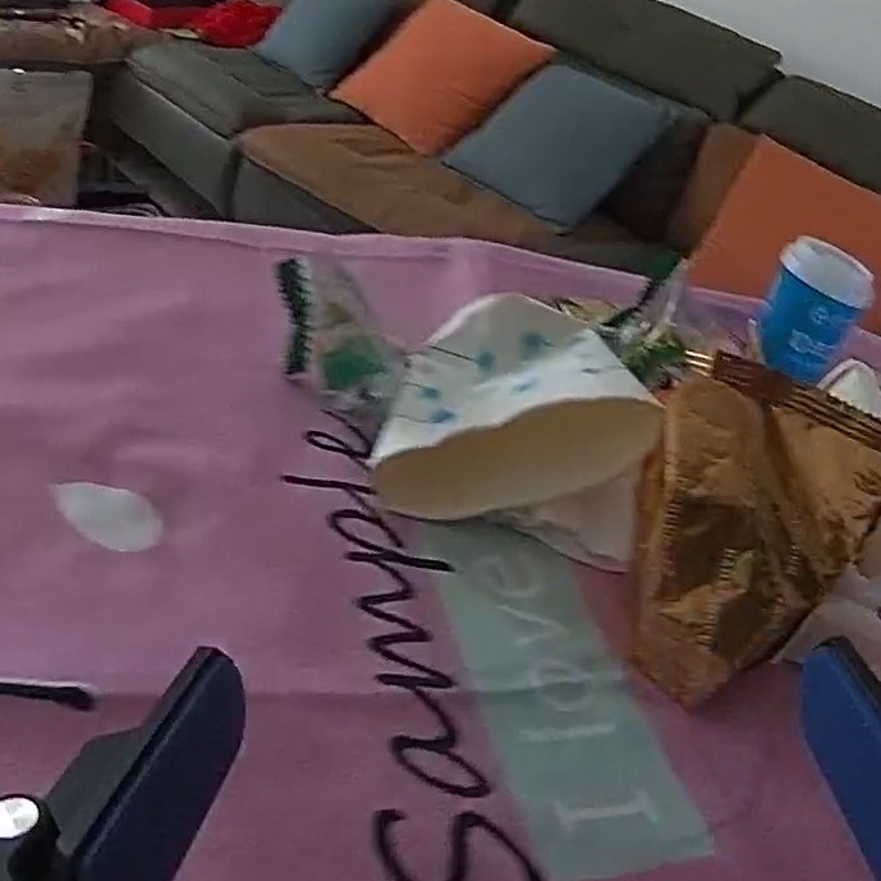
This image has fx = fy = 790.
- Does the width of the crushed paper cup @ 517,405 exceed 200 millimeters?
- No
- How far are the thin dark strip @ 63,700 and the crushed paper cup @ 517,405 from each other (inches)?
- That's roughly 6.1 inches.
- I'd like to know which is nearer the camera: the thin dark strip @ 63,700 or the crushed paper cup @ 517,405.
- Looks like the thin dark strip.
